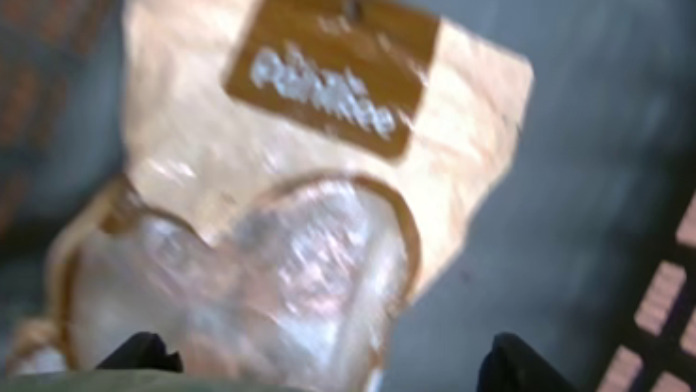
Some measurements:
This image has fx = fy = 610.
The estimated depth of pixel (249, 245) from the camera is 216 millimeters.
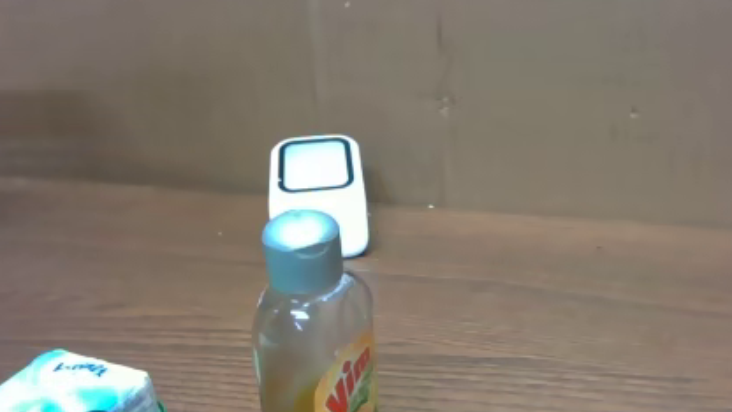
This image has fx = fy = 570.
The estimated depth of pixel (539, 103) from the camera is 572 millimeters.
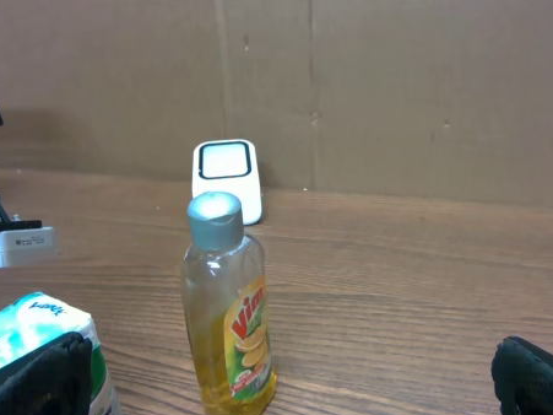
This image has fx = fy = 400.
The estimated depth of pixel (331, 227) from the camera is 535 millimeters.
